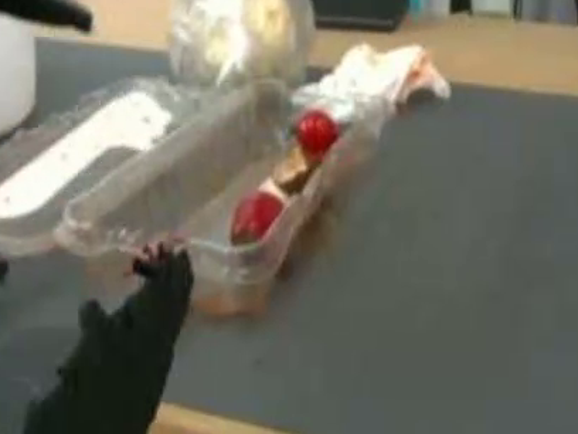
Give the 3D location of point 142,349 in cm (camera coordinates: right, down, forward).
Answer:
(-2.2, 1.6, 11.3)

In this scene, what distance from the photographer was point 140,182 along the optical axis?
0.370 metres

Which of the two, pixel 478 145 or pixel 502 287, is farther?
pixel 478 145

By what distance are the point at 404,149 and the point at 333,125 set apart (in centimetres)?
5.4

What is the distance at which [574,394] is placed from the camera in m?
0.263

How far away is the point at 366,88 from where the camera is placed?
0.532 meters

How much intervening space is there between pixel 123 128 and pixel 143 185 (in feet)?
0.347

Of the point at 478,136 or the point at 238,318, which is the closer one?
the point at 238,318

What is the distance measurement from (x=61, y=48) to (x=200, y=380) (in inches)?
19.46

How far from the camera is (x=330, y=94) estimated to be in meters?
0.525

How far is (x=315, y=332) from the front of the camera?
0.313m

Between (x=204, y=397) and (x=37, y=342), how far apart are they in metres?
0.190

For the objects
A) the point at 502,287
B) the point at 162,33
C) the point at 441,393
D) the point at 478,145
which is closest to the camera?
the point at 441,393

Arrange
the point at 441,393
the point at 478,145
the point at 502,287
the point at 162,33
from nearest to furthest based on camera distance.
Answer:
the point at 441,393
the point at 502,287
the point at 478,145
the point at 162,33

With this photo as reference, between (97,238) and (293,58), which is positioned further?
(293,58)

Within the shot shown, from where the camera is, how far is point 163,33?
77.6 cm

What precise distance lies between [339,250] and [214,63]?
20.5cm

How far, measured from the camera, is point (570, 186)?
1.377 ft

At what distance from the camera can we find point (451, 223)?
38.8 centimetres

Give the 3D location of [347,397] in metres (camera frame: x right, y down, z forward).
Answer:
(0.024, 0.054, 0.275)

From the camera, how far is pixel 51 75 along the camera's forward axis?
64.3 centimetres

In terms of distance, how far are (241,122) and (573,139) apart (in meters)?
0.236

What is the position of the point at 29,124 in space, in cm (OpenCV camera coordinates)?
(-18.0, -4.8, 53.8)
